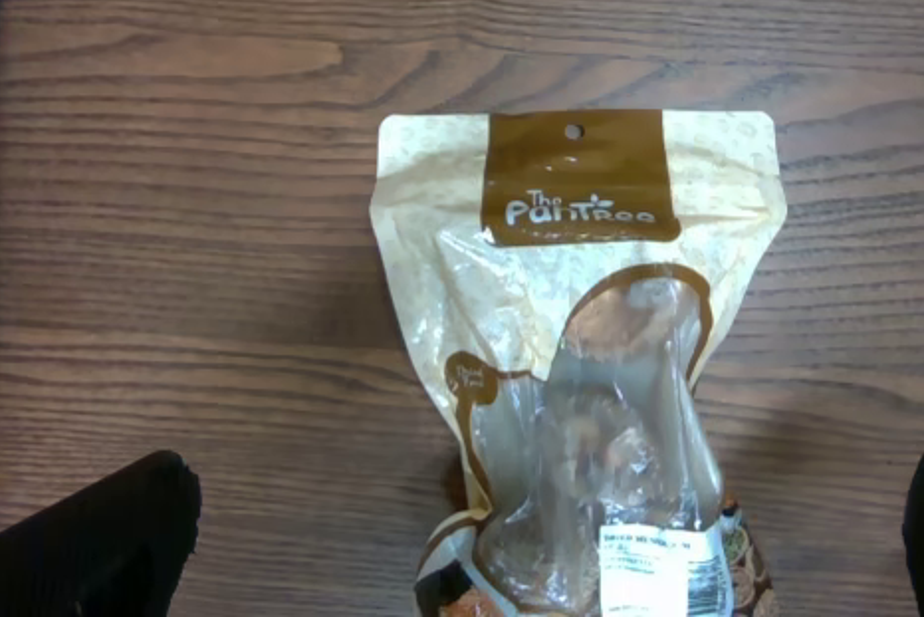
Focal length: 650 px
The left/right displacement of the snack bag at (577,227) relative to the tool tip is 15 millimetres right.
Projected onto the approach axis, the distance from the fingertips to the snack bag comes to 139 millimetres.
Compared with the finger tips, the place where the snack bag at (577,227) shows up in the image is higher.
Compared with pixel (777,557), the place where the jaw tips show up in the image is higher.
